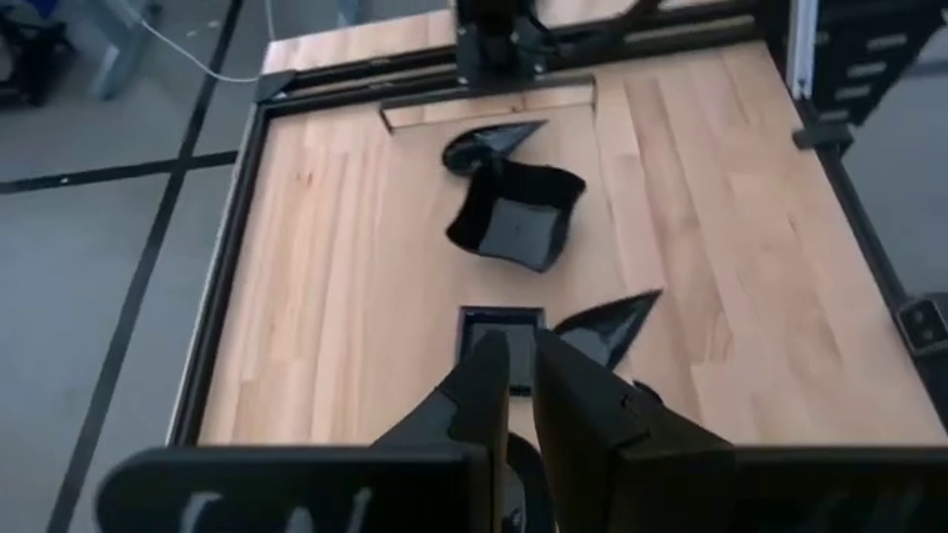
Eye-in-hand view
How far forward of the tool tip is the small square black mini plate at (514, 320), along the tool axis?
Roughly 8.5 inches.
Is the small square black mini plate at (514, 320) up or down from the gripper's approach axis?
Down.
